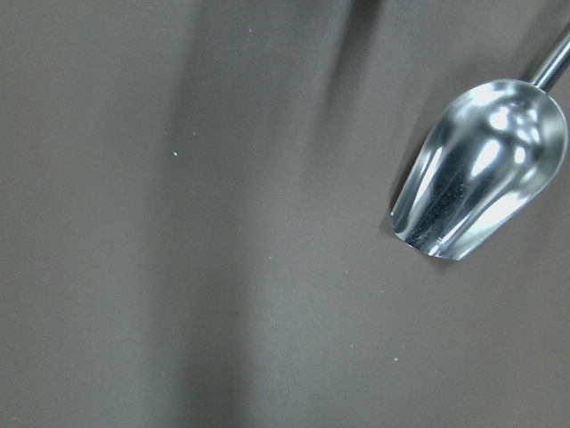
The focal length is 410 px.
camera range to pixel (x=192, y=38):
0.339 meters
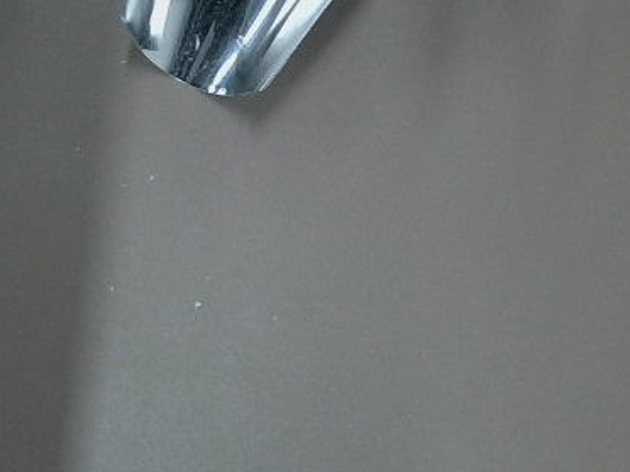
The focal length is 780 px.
camera range to pixel (x=173, y=256):
0.361 meters
